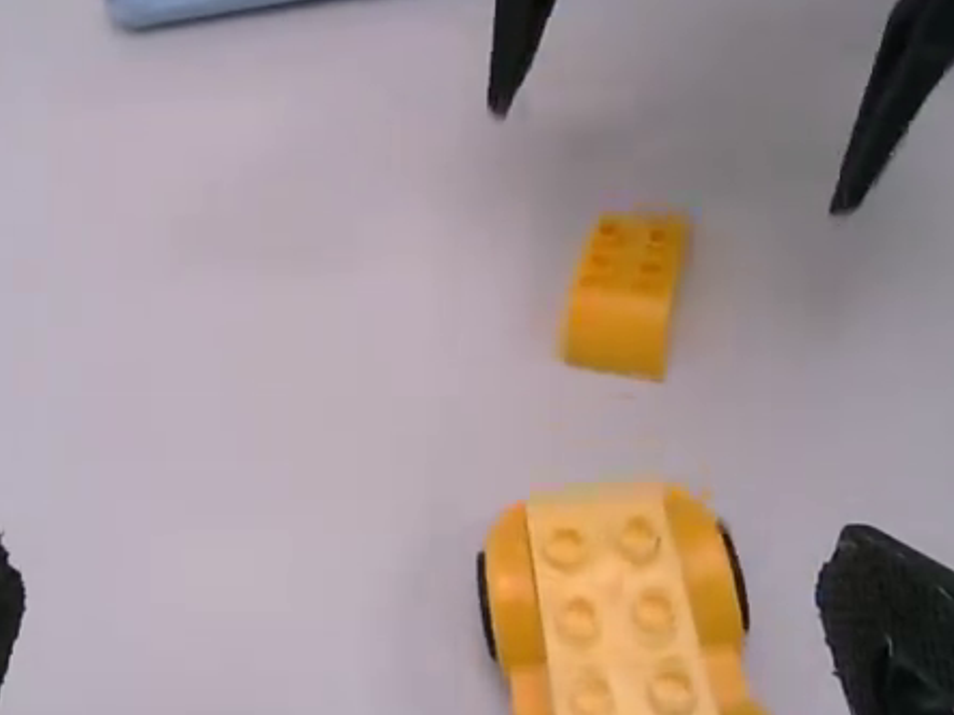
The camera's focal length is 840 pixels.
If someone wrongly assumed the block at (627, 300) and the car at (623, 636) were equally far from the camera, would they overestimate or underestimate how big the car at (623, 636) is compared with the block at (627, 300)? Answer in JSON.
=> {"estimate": "overestimate"}
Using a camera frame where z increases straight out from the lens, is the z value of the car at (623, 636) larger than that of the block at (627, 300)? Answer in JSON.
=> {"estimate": "no"}
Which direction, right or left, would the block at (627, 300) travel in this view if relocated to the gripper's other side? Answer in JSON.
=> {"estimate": "left"}
